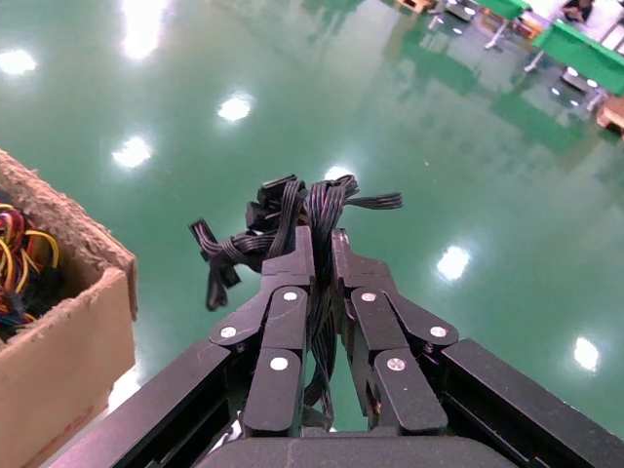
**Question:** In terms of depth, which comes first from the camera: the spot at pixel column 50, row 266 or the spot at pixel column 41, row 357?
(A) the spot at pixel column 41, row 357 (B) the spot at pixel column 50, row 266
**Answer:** A

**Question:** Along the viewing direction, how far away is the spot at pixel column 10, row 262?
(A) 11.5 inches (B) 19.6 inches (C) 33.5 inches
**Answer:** A

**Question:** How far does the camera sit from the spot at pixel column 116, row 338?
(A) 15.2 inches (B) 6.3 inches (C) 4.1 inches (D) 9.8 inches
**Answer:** A

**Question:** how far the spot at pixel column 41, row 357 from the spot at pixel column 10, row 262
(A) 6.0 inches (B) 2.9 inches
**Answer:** B

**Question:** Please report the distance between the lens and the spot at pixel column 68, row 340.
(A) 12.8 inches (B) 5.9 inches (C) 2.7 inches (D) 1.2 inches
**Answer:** A

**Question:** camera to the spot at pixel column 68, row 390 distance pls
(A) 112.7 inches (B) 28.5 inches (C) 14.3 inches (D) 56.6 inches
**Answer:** C

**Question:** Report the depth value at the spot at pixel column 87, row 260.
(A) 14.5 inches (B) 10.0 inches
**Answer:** A

